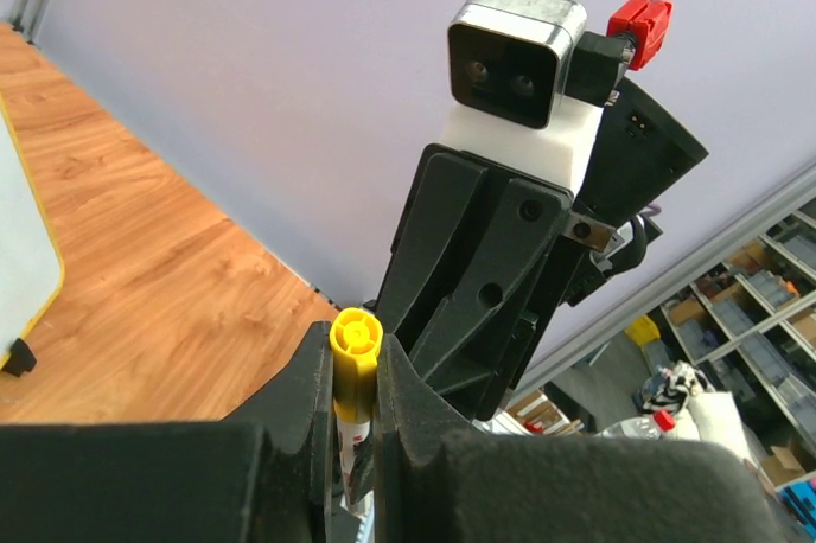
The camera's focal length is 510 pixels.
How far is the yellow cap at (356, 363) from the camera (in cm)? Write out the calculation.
Actual size: about 3.0 cm
Endpoints: (356, 308), (356, 422)
Size in the image = 422 - 308 = 114 px
Distance = focal length * actual size / size in the image = 510 * 3.0 / 114 = 13.4 cm
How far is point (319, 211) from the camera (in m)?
0.854
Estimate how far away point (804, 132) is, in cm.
61.6
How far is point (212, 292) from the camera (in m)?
0.675
